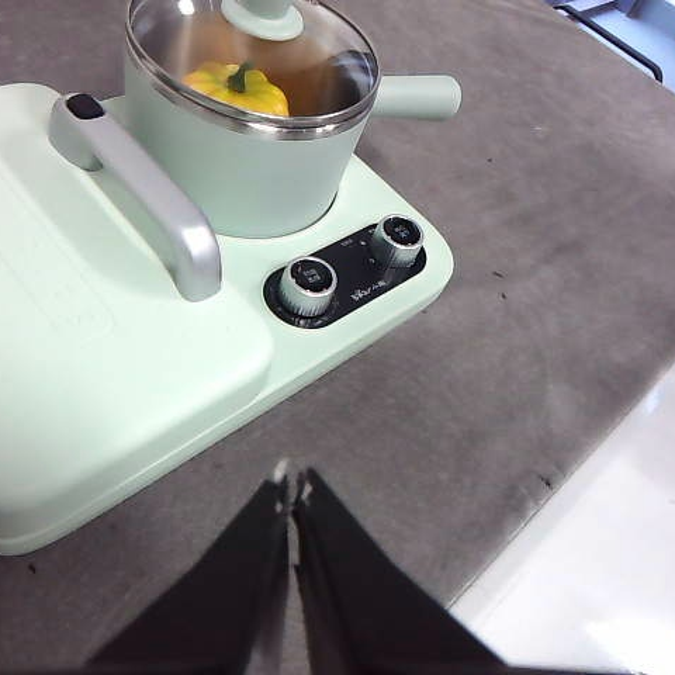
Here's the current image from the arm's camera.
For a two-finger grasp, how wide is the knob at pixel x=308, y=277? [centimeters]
3.1 cm
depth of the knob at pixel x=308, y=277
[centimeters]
37.9 cm
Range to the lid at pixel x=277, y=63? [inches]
16.7 in
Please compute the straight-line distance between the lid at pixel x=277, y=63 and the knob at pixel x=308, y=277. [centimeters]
15.5 cm
